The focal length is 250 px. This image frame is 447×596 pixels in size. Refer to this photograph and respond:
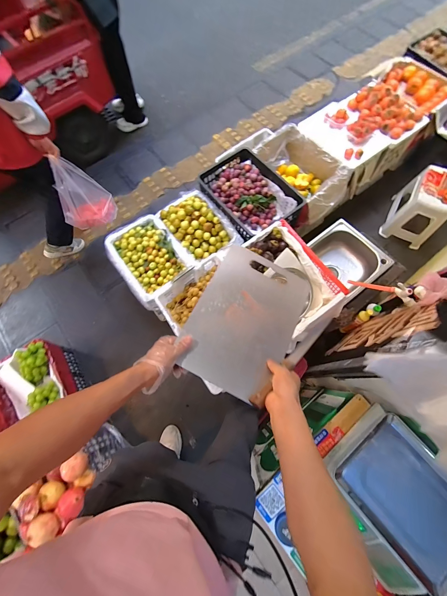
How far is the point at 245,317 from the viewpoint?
0.616 m

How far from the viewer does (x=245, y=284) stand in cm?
63.5

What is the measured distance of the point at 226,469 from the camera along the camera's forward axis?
702mm

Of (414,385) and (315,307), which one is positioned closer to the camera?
(414,385)

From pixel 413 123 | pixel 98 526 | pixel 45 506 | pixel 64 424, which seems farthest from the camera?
pixel 413 123

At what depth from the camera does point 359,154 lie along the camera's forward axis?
4.582ft

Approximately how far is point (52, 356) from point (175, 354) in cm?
108.4

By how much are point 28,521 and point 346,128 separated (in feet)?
7.906

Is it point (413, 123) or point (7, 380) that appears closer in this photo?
point (7, 380)

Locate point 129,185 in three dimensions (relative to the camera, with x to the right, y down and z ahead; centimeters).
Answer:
(-76.8, -91.4, 205.0)

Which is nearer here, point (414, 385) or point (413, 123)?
point (414, 385)

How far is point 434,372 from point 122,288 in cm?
168.9

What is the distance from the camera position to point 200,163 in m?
2.011

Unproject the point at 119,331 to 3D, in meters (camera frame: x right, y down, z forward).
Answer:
(-0.731, 0.237, 1.760)

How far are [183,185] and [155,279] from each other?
100.9cm

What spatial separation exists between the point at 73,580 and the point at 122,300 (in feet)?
5.199

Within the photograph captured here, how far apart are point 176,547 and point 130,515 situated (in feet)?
0.378

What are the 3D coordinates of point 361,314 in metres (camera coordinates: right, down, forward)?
(0.696, 0.084, 1.271)

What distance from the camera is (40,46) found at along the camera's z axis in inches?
62.83

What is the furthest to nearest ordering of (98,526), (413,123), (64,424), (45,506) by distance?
(413,123) > (45,506) > (98,526) > (64,424)

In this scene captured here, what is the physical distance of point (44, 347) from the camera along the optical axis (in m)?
1.259

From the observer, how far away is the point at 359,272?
141.6cm

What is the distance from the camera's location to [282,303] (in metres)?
0.630
